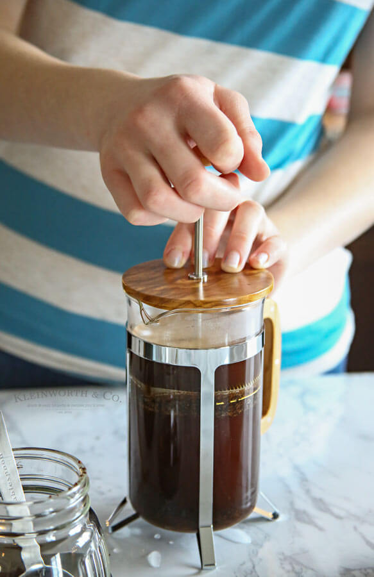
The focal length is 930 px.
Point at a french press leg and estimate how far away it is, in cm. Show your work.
Position in the image: (207, 468)
Opposite edges: (205, 568), (207, 363)
Span in the image = sqrt((207 - 205)^2 + (568 - 363)^2) = 205 px
Real span ≈ 14.9 cm
Distance = focal length * real span / span in the image = 930 * 14.9 / 205 = 67.6 cm
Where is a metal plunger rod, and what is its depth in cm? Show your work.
Position in the image: (198, 252)
Opposite edges: (198, 279), (202, 214)
Span in the image = sqrt((202 - 198)^2 + (279 - 214)^2) = 65 px
Real span ≈ 4.8 cm
Distance = focal length * real span / span in the image = 930 * 4.8 / 65 = 68.7 cm
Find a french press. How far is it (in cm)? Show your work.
Position in the image: (199, 392)
Opposite edges: (199, 223), (202, 567)
Span in the image = sqrt((202 - 199)^2 + (567 - 223)^2) = 344 px
Real span ≈ 24.9 cm
Distance = focal length * real span / span in the image = 930 * 24.9 / 344 = 67.3 cm
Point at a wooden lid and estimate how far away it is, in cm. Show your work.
Position in the image: (195, 292)
Opposite edges: (122, 283), (272, 288)
Span in the image = sqrt((272 - 122)^2 + (288 - 283)^2) = 150 px
Real span ≈ 10.7 cm
Distance = focal length * real span / span in the image = 930 * 10.7 / 150 = 66.3 cm
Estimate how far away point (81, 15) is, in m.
0.919
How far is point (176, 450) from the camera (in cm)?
67.1
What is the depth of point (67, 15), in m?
0.922
